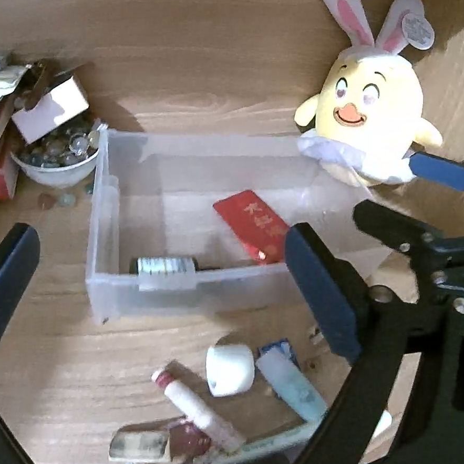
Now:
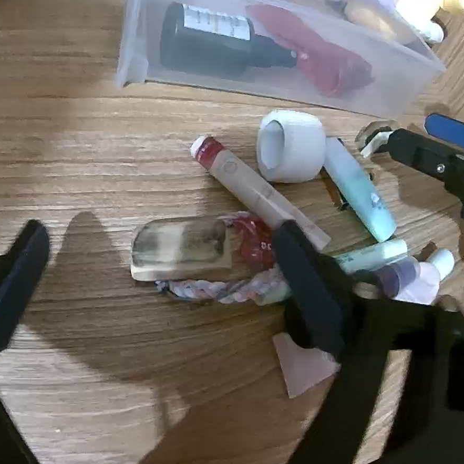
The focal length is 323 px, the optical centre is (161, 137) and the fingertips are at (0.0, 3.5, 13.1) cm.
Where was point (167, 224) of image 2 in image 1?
[131, 432]
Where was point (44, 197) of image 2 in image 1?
[50, 412]
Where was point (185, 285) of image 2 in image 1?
out of view
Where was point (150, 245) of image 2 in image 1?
[120, 446]
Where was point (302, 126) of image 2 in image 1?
[232, 363]
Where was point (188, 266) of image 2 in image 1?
[143, 460]
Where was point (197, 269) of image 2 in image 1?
[149, 462]
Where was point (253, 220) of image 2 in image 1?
[195, 424]
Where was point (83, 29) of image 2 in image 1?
[68, 263]
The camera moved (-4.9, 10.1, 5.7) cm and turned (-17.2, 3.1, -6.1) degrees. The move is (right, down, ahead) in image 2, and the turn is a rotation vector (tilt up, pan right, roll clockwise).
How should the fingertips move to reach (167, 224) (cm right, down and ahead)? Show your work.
Same point in image 1: (131, 432)
Lens distortion: too large to triangulate
Estimated depth ≈ 13.1 cm
Right of the camera = (x − centre x) × depth ÷ focal length = (167 − 161) × 13.1 ÷ 323 = 0.2 cm
Down from the camera = (y − centre y) × depth ÷ focal length = (224 − 137) × 13.1 ÷ 323 = 3.5 cm
Offset = (right, down, depth) − fingertips = (0.2, 3.5, 13.1) − (0.0, 3.5, 13.1) = (0.2, 0.0, 0.0) cm
Between the fingers? yes
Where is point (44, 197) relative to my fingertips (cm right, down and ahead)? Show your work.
Same point in image 1: (50, 412)
Lens distortion: too large to triangulate
Estimated depth ≈ 14.3 cm
Right of the camera ≈ -5.5 cm
Down from the camera ≈ 2.8 cm
Offset = (right, down, depth) − fingertips = (-5.5, 2.8, 14.3) − (0.0, 3.5, 13.1) = (-5.5, -0.7, 1.2) cm
Between the fingers? no
